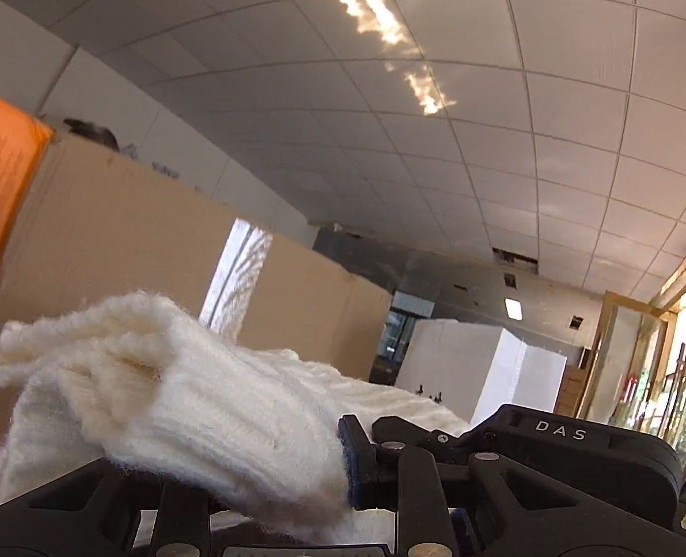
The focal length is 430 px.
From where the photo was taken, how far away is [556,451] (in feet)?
0.467

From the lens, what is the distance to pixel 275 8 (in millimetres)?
2221

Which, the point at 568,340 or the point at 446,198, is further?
the point at 568,340

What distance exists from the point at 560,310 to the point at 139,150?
5.195 meters

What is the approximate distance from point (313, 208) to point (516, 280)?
2784 millimetres

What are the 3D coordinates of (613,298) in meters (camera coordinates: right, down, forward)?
(2.703, 0.126, 3.671)

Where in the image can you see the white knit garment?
(201, 388)

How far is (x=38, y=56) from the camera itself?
8.848 ft

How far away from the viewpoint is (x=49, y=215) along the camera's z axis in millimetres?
286

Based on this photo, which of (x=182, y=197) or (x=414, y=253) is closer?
(x=182, y=197)

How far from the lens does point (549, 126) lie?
2.409 meters

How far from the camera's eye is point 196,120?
13.616 feet

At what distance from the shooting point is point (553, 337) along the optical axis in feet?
17.316

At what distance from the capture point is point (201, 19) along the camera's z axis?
8.067 ft

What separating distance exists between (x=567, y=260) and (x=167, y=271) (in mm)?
4546

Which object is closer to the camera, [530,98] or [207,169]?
[530,98]

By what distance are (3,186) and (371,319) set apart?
0.421m

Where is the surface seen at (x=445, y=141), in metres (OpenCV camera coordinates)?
(0.792, -1.053, 3.127)
